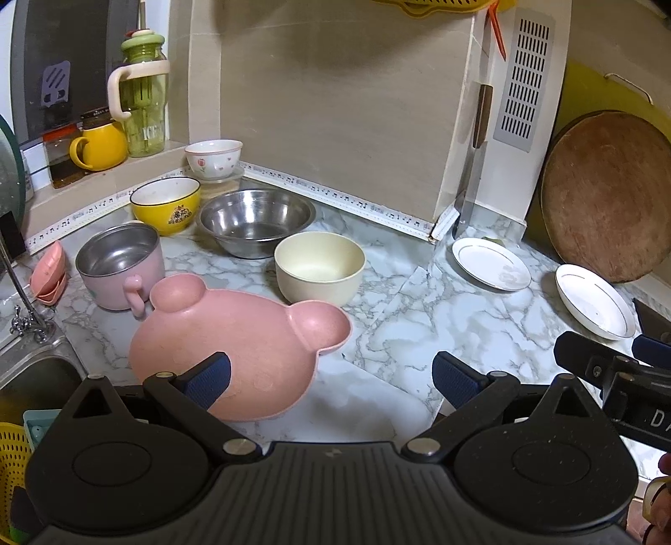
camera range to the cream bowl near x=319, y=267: 447 millimetres.
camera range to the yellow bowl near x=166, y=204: 439 millimetres.
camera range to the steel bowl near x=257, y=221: 523 millimetres.
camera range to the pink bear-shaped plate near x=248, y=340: 330 millimetres.
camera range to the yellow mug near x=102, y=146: 408 millimetres.
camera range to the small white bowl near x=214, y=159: 506 millimetres.
